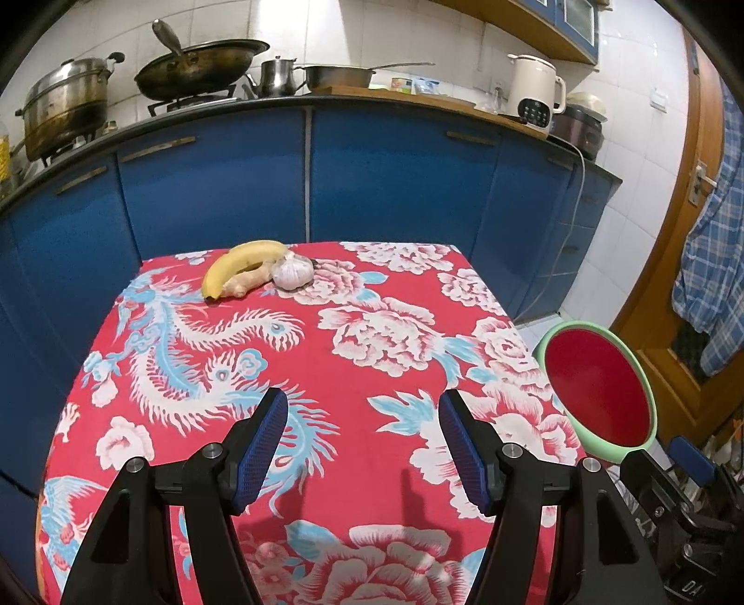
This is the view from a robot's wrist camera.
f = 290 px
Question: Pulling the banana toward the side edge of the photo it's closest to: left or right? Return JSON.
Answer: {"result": "left"}

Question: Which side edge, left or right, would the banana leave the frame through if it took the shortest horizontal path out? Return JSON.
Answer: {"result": "left"}

